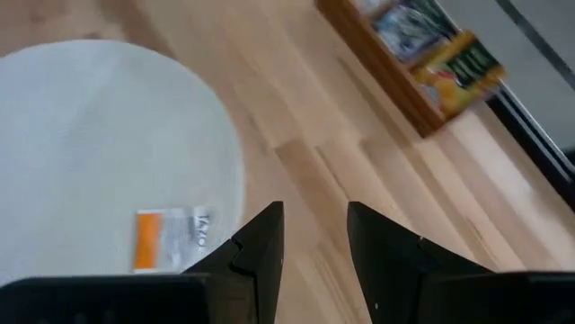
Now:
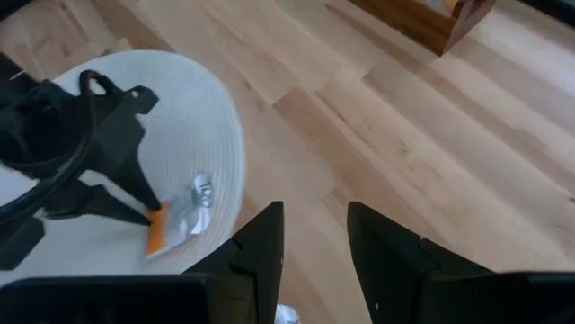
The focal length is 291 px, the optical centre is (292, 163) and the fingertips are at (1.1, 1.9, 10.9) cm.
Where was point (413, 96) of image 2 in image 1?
[396, 171]
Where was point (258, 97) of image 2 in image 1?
[261, 136]
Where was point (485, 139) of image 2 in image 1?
[442, 220]
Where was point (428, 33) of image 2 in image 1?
[419, 120]
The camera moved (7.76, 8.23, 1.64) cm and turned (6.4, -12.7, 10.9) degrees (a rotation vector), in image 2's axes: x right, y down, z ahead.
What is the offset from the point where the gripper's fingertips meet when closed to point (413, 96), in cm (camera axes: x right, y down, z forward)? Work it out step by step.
Match in image 1: (396, 171)
Lens distortion: small
Corrected for the turn = (396, 171) rotated by (-6.4, 12.7, -10.9) degrees = (480, 178)
Parallax in y = 178 − 96 = 82 px
Pixels from centre = 178 − 163 = 15 px
Depth = (focal length × move down − pixels from centre × move ahead) ÷ parallax = (291 × 8.23 − 15 × 1.64) ÷ 82 = (2394.93 − 24.6) ÷ 82 = 2370.33 ÷ 82 = 28.9 cm
Right of the camera = (x − centre x) × depth ÷ focal length = (413 − 292) × 28.9 ÷ 291 = 12.0 cm
Down from the camera = (y − centre y) × depth ÷ focal length = (96 − 163) × 28.9 ÷ 291 = -6.7 cm
From the fingertips = (right, down, depth) − fingertips = (12.0, -6.7, 28.9) − (1.1, 1.9, 10.9) = (10.9, -8.6, 18.0) cm
Between the fingers? no
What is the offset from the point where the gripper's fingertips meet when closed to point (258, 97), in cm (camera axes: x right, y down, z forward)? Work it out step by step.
Match in image 1: (261, 136)
Lens distortion: small
Corrected for the turn = (261, 136) rotated by (-6.4, 12.7, -10.9) degrees = (324, 169)
Parallax in y = 169 − 97 = 72 px
Pixels from centre = 169 − 163 = 6 px
Depth = (focal length × move down − pixels from centre × move ahead) ÷ parallax = (291 × 8.23 − 6 × 1.64) ÷ 72 = (2394.93 − 9.84) ÷ 72 = 2385.09 ÷ 72 = 33.1 cm
Right of the camera = (x − centre x) × depth ÷ focal length = (258 − 292) × 33.1 ÷ 291 = -3.9 cm
Down from the camera = (y − centre y) × depth ÷ focal length = (97 − 163) × 33.1 ÷ 291 = -7.5 cm
From the fingertips = (right, down, depth) − fingertips = (-3.9, -7.5, 33.1) − (1.1, 1.9, 10.9) = (-5.0, -9.4, 22.2) cm
Between the fingers? no
